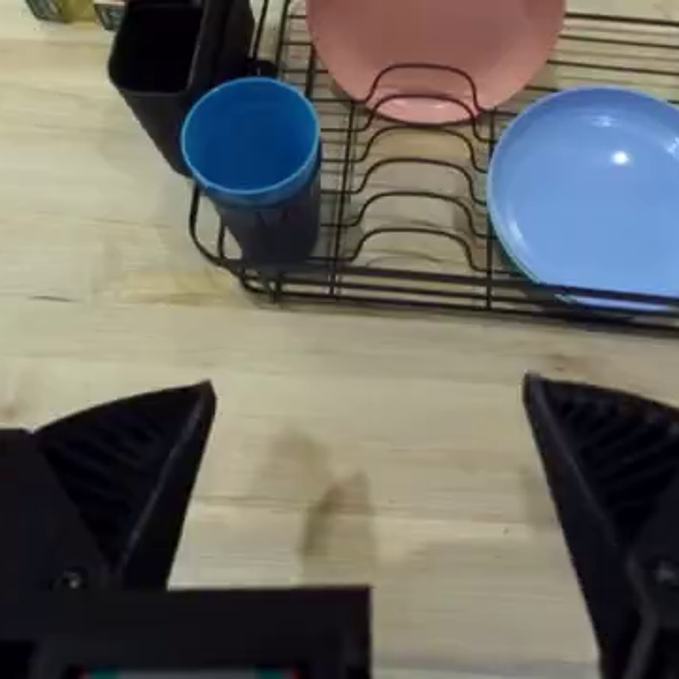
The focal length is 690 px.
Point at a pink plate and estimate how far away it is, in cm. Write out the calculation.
Position in the image: (436, 46)
Endpoints: (321, 62), (546, 62)
Apparent span = 546 − 321 = 225 px
True span ≈ 16.4 cm
Depth = focal length × true span / apparent span = 690 × 16.4 / 225 = 50.3 cm
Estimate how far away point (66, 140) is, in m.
0.541
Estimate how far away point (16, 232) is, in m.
0.514
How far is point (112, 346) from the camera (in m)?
0.485
